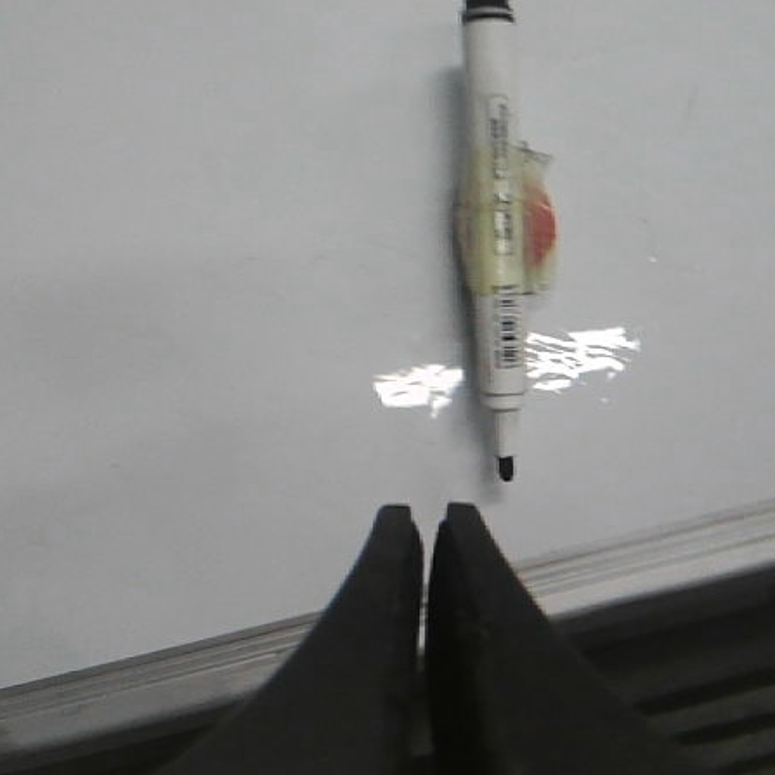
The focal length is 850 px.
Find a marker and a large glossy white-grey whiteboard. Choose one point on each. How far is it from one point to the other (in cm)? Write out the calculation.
Marker: at (503, 259), depth ≈ 23.4 cm
Large glossy white-grey whiteboard: at (169, 345), depth ≈ 24.8 cm
Offset in the image plane ≈ 9.9 cm
Depth offset = 24.8 - 23.4 = 1.4 cm
Straight-line distance = √(offset in the image plane² + depth offset²) = √(9.9² + 1.4²) = 10.0 cm
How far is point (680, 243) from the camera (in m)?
0.269
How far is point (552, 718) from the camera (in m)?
0.069
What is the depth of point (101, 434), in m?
0.247
